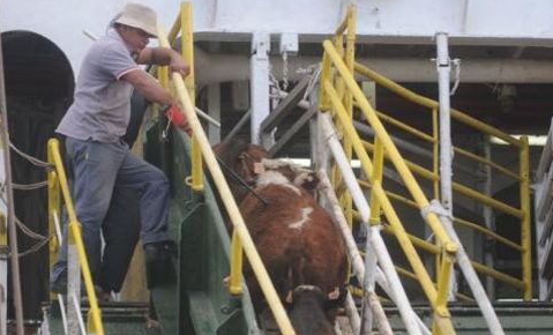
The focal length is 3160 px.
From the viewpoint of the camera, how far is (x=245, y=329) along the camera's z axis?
52.2 ft

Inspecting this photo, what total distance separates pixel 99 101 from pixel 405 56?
8858 millimetres

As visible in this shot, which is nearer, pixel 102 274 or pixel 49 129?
pixel 102 274

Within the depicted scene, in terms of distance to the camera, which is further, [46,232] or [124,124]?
[46,232]

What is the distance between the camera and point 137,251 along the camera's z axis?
79.8 ft

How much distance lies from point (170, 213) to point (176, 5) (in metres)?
6.29

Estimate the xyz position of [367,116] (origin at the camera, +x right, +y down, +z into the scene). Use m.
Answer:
(0.51, -0.28, 17.53)

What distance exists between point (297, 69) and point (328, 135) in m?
6.05

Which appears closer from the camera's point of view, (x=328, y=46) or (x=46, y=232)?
(x=328, y=46)

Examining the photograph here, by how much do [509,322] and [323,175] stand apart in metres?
1.69

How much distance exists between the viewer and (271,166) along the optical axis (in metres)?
19.8

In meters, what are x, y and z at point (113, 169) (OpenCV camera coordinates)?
(-0.96, 0.01, 18.67)

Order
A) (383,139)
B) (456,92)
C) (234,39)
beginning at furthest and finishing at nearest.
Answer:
(456,92), (234,39), (383,139)

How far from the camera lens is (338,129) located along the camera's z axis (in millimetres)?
20595

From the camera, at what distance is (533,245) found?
33.5 m

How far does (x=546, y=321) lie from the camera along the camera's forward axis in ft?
69.0

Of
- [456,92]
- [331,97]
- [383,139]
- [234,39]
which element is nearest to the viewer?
[383,139]

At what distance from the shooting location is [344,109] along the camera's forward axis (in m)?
19.7

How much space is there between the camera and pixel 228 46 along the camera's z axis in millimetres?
26339

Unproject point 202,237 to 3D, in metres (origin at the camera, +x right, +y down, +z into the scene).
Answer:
(-0.41, 0.39, 17.50)

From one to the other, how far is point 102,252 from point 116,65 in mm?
2399

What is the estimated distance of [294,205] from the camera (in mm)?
18626

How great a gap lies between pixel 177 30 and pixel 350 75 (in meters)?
2.23
